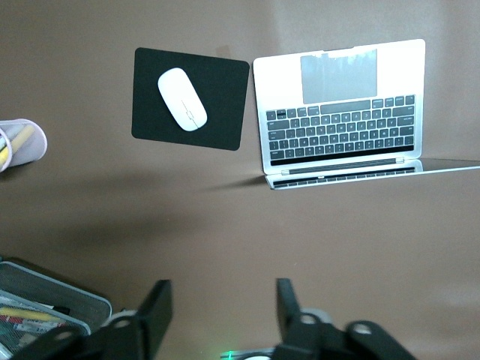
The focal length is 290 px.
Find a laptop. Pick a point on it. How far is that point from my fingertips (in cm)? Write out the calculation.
Where the fingertips would meet: at (224, 293), depth ≈ 16.4 cm
Laptop: at (340, 112), depth ≈ 53.2 cm
Ahead = object depth − fingertip depth = 53.2 − 16.4 = 36.8 cm
Right of the fingertips ≈ 19.1 cm
Down from the fingertips ≈ -19.3 cm
Distance = √(ahead² + right² + down²) = √(36.8² + 19.1² + (-19.3)²) = 45.7 cm
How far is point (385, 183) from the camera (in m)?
0.57
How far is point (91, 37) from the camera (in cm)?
50.7
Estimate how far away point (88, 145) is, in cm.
55.3
